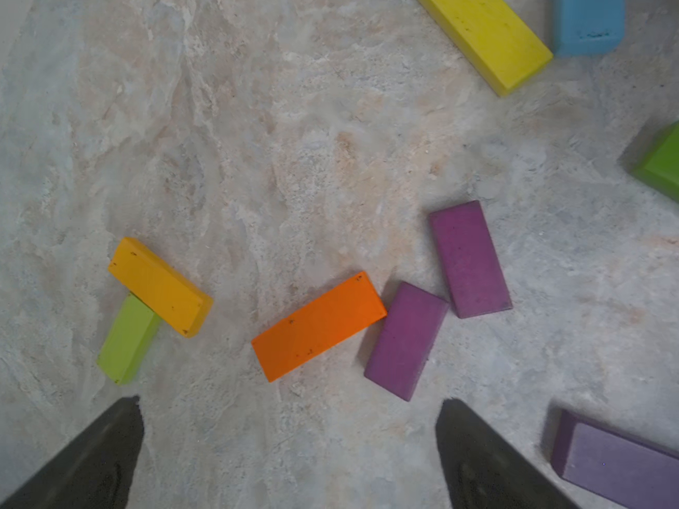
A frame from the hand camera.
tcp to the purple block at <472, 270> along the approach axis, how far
10 centimeters.
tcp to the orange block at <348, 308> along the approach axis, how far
11 centimeters.
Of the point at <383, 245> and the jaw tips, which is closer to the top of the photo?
The point at <383, 245>.
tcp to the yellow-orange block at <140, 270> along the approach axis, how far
16 centimeters.
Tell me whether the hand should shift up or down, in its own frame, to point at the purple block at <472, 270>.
Down.
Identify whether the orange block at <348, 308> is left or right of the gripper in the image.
Right.
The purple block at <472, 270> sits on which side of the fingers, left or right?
Right.
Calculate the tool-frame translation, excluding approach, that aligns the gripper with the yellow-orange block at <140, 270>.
Left 11 centimeters / down 7 centimeters.
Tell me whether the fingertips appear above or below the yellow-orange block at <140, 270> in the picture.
Below.
